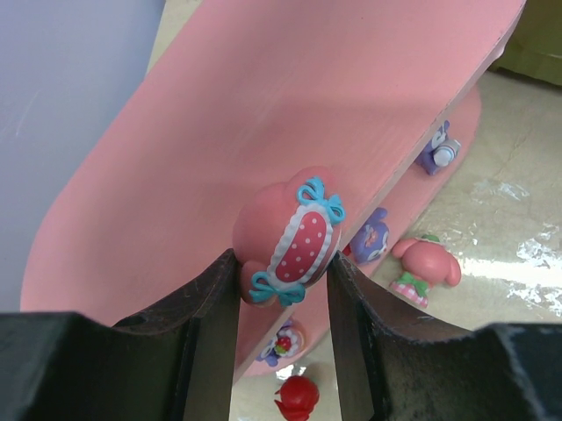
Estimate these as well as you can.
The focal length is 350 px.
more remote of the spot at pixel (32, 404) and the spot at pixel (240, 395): The spot at pixel (240, 395)
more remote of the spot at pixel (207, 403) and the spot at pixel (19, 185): The spot at pixel (19, 185)
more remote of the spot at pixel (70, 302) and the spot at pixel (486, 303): The spot at pixel (486, 303)
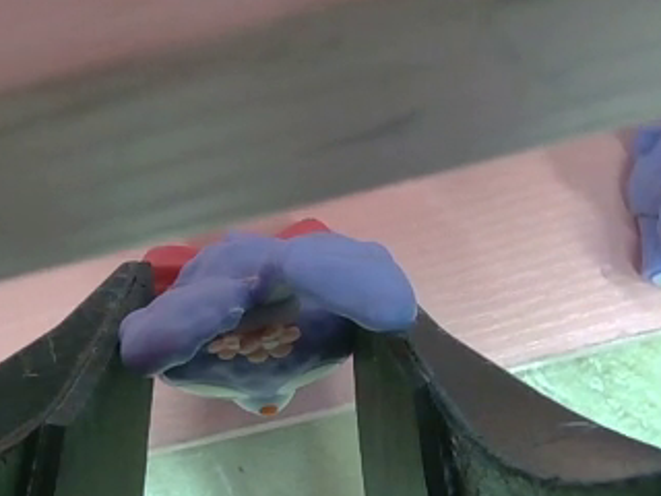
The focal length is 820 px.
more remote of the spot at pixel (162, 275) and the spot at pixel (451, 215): The spot at pixel (451, 215)
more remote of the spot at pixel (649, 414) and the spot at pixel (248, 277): The spot at pixel (649, 414)
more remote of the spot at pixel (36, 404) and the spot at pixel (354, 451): The spot at pixel (354, 451)
